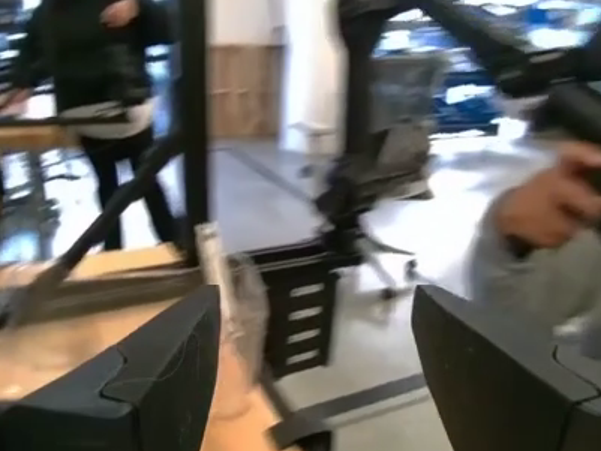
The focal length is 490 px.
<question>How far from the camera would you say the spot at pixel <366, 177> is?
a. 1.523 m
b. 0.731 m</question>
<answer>b. 0.731 m</answer>
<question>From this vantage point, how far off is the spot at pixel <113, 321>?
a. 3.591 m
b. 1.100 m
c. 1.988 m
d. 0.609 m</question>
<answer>d. 0.609 m</answer>
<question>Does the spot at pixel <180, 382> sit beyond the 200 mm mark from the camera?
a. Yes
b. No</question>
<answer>b. No</answer>
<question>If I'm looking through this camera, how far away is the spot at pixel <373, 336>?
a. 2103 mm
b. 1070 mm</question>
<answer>a. 2103 mm</answer>
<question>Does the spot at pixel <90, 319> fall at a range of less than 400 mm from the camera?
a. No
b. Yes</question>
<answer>a. No</answer>
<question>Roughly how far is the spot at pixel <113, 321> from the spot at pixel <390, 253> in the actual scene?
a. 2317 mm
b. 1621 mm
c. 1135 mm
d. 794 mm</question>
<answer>a. 2317 mm</answer>
